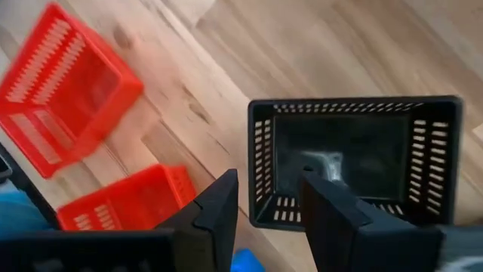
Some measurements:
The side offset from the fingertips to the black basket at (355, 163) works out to 10 cm to the right.
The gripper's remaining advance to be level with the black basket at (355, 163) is 12 cm.
